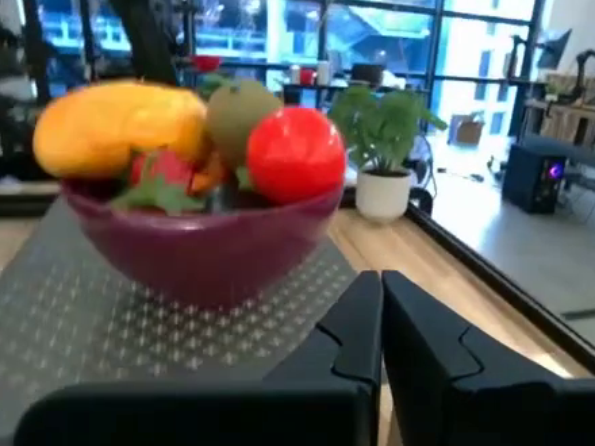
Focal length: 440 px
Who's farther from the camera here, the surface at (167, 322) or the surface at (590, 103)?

the surface at (590, 103)

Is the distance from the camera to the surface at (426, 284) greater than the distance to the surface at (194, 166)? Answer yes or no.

yes

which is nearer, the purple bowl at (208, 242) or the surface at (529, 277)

the purple bowl at (208, 242)

